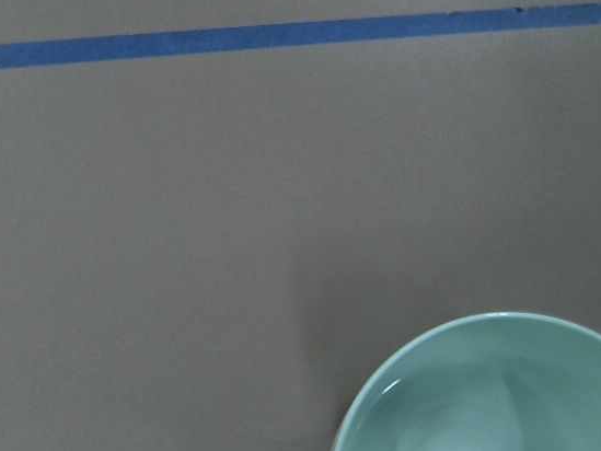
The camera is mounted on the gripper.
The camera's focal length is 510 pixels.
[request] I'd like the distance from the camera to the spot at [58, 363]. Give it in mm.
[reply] That's 172 mm.
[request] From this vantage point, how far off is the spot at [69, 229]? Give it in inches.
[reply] Somewhere near 7.1 in.
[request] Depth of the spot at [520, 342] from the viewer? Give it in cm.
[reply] I'd say 17.2 cm.
